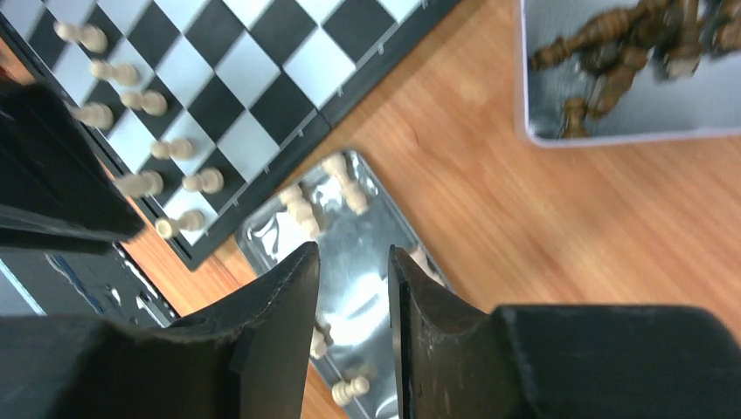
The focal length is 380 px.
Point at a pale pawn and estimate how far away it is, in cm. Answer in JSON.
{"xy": [191, 222], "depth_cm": 27.0}
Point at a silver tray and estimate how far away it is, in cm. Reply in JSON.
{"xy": [356, 239], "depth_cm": 26.8}
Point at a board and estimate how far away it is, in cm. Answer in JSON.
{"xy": [263, 67], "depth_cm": 24.6}
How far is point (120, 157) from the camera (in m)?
0.289
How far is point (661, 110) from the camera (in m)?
0.208
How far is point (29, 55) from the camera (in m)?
0.299
